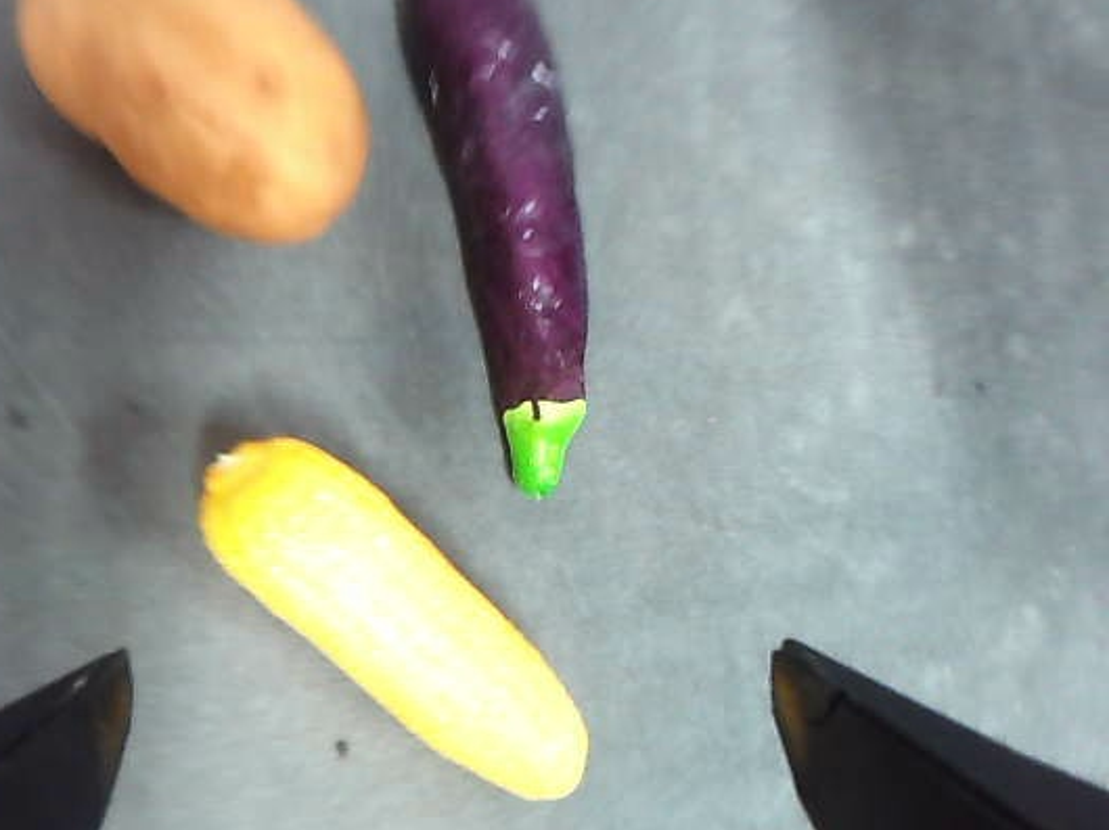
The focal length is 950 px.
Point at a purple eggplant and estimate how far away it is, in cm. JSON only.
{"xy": [473, 42], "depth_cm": 28.2}
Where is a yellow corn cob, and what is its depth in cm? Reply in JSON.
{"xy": [302, 529], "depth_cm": 23.2}
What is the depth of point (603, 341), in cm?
32.8
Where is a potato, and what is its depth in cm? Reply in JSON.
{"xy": [214, 86], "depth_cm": 22.7}
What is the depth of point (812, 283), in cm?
37.0
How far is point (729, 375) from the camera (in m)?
0.347
